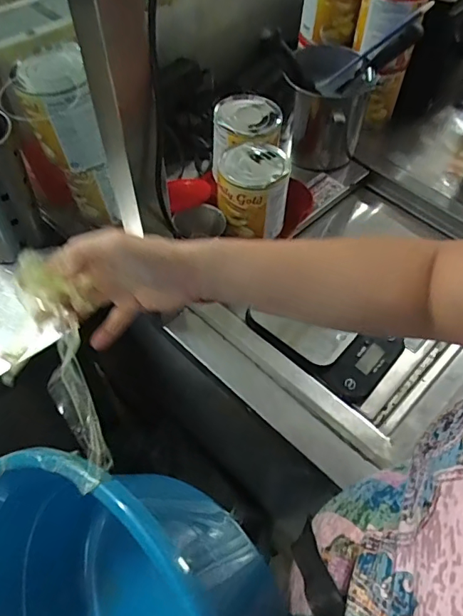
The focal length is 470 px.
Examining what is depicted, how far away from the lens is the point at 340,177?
812 millimetres

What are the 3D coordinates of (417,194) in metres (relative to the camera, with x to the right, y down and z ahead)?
(0.318, -0.191, 0.811)

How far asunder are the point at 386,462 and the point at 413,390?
0.413ft

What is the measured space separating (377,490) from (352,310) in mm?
149

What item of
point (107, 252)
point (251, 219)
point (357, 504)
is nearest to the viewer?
point (107, 252)

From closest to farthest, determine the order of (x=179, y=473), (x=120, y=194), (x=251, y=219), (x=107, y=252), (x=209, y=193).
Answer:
(x=107, y=252) → (x=120, y=194) → (x=251, y=219) → (x=209, y=193) → (x=179, y=473)

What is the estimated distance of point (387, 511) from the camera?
32.6 centimetres

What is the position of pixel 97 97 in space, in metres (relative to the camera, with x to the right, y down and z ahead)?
(-0.108, -0.168, 0.393)

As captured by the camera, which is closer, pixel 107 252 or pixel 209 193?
pixel 107 252

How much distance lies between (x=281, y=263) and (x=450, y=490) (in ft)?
0.671

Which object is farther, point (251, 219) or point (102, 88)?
point (251, 219)

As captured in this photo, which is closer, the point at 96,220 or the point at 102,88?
the point at 102,88

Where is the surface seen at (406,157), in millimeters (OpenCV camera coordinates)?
(303, -258, 828)

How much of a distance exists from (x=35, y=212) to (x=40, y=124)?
145mm

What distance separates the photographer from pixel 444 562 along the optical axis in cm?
19.7

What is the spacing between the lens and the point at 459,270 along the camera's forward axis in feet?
1.089

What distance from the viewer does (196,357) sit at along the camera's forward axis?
1.987 ft

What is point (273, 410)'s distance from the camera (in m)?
0.561

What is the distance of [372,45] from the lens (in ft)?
2.474

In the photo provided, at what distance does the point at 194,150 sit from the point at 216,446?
1.704 ft

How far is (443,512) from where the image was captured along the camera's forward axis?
20.8 cm

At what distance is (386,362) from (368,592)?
0.362 meters

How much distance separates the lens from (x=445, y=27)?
0.764 meters
